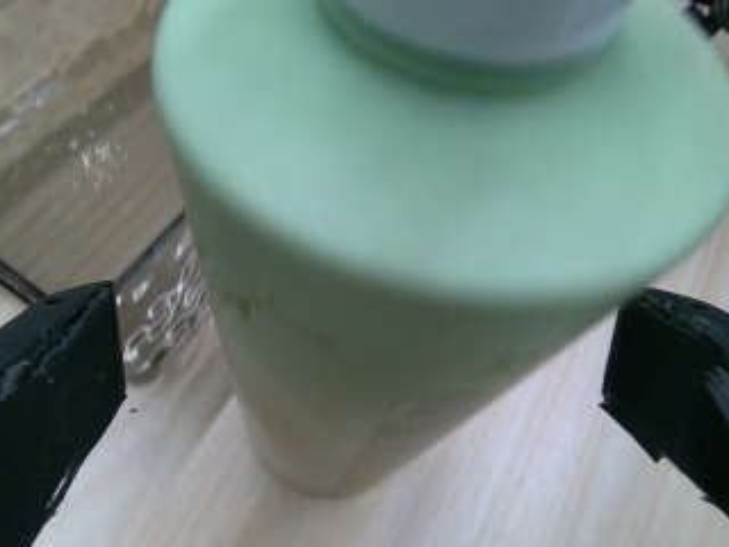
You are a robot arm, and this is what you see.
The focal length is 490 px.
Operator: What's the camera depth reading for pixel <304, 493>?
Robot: approx. 0.20 meters
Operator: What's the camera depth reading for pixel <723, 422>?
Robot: approx. 0.07 meters
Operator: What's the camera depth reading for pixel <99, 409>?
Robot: approx. 0.08 meters
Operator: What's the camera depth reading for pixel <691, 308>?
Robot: approx. 0.08 meters
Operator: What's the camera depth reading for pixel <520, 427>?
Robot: approx. 0.23 meters
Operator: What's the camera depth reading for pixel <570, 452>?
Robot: approx. 0.23 meters
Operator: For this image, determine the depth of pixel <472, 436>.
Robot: approx. 0.23 meters
